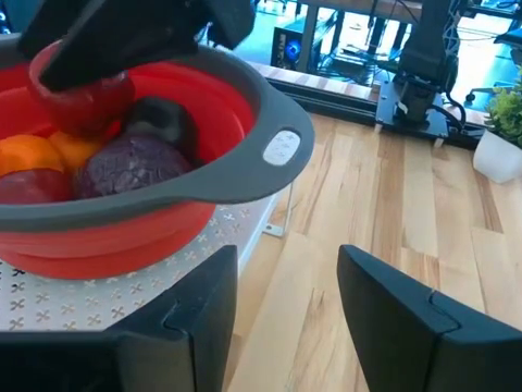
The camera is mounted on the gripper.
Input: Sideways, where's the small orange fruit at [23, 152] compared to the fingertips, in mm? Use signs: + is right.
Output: -142
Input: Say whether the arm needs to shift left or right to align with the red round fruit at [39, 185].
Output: left
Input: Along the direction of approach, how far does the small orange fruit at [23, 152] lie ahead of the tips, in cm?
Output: 9
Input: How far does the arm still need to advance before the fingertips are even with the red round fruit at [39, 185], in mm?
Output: 75
